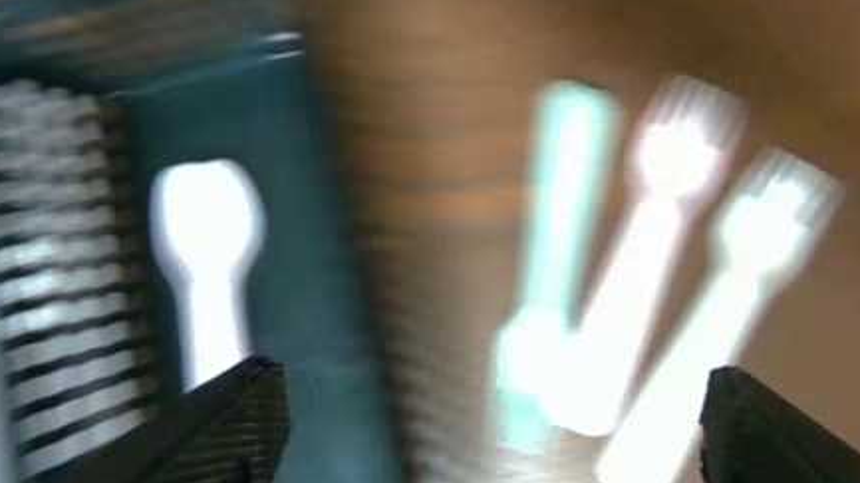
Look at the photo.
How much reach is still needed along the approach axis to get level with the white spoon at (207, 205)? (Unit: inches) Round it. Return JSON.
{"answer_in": 7}

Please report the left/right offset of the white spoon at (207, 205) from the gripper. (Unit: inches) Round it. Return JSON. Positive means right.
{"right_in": -5}

